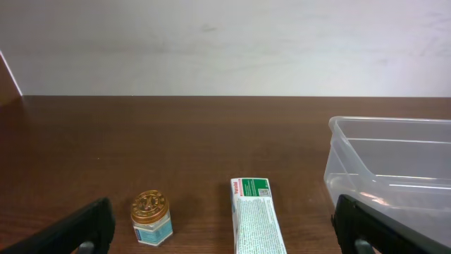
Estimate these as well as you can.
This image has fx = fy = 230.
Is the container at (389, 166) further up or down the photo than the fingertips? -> Up.
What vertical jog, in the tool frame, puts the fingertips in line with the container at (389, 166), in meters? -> 0.130 down
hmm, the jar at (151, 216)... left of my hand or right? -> left
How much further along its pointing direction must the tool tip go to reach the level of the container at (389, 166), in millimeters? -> 211
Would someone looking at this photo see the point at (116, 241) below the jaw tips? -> Yes.
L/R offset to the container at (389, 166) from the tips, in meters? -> 0.247 right
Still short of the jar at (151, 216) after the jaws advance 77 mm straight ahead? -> Yes.
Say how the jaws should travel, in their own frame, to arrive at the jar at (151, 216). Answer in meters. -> 0.077 left, 0.115 down and 0.102 forward
